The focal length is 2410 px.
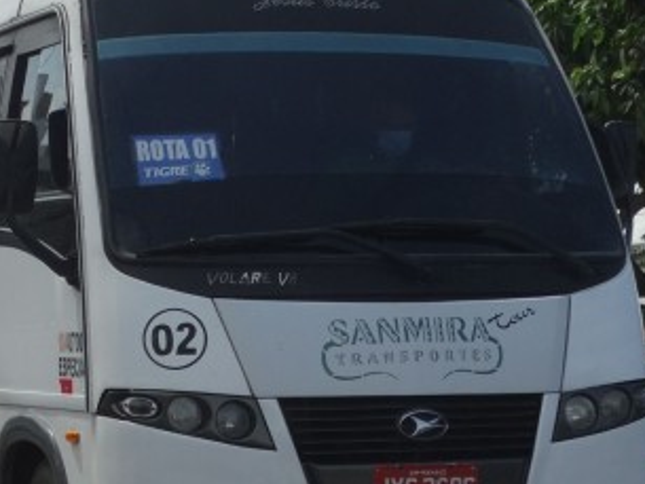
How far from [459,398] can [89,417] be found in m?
1.43

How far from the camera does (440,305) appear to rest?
30.9ft

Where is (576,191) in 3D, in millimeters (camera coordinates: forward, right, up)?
(10066, 1052, 210)

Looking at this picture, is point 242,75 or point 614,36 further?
point 614,36

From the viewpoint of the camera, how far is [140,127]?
9684 mm

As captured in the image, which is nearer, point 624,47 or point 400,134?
point 400,134

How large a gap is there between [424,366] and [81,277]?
4.57 feet

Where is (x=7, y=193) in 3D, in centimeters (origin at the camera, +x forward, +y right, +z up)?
(982, -129, 20)

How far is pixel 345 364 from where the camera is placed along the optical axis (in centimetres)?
923

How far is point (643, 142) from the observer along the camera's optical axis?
21165 mm

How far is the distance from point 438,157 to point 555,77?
932 millimetres

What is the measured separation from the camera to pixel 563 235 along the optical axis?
9864 millimetres

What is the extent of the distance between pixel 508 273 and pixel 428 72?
106cm

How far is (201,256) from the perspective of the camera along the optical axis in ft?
30.6

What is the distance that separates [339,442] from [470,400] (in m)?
0.55

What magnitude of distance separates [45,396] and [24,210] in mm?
774

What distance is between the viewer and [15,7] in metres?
11.0

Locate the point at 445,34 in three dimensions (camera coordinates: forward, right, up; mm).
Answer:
(10324, 522, 882)

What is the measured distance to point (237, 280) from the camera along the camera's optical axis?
30.4 feet

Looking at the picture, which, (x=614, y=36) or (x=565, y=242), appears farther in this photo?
(x=614, y=36)

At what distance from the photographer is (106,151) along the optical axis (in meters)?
9.61
